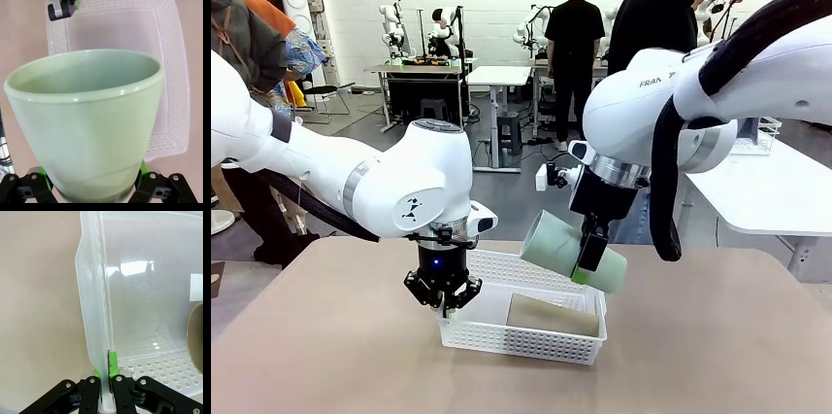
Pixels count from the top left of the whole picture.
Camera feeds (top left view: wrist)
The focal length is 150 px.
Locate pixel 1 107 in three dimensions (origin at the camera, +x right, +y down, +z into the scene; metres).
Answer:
(-0.246, 0.012, 0.323)

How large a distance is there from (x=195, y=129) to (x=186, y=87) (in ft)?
0.450

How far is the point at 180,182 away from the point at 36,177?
9.6 centimetres

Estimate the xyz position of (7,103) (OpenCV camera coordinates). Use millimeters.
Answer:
(-223, 4, 321)

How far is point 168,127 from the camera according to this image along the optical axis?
300 millimetres

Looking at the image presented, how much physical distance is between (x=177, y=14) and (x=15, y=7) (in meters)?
0.375

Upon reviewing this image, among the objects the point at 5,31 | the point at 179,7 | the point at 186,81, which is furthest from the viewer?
the point at 5,31

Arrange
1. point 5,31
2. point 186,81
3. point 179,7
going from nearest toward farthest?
point 186,81
point 179,7
point 5,31

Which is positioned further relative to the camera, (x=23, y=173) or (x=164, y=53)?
(x=23, y=173)

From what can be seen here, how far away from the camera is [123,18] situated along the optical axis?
0.959 feet

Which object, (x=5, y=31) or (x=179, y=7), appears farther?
(x=5, y=31)

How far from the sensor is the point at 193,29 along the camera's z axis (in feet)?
0.923

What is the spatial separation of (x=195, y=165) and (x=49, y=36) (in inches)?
16.01

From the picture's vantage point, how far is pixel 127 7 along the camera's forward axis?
0.953 ft

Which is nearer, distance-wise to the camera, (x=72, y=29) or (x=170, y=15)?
(x=170, y=15)

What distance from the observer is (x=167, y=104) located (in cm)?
29.8

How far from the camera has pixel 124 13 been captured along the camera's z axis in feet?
0.957

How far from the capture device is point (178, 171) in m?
0.303

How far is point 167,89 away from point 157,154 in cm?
13.3

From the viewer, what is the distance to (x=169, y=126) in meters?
0.299

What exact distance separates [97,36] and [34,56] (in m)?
0.143

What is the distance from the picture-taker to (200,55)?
28.4cm

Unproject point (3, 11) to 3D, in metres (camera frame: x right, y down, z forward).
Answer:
(-0.264, -0.253, 0.308)
